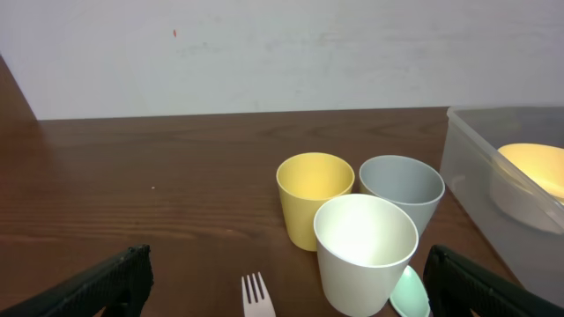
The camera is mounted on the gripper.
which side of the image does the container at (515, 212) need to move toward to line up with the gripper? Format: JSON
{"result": "left"}
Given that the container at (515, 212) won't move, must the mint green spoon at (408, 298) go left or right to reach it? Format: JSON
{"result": "right"}
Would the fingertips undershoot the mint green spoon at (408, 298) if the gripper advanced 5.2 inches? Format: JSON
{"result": false}
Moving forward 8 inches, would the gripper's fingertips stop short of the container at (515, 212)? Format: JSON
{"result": false}
